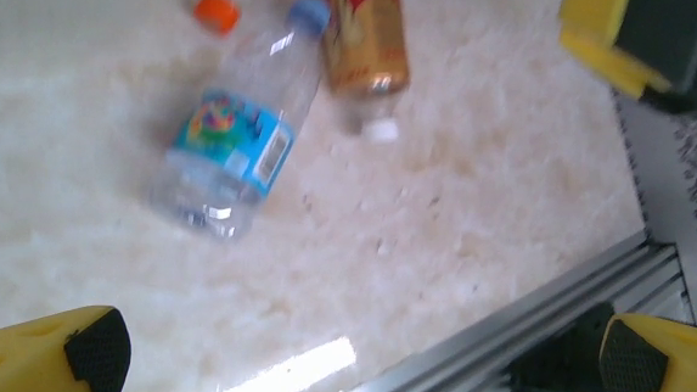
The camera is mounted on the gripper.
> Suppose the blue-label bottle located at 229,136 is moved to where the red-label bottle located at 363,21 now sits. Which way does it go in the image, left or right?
right
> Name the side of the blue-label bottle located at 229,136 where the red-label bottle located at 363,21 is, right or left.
right
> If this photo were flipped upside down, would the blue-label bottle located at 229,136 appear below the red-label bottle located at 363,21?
no
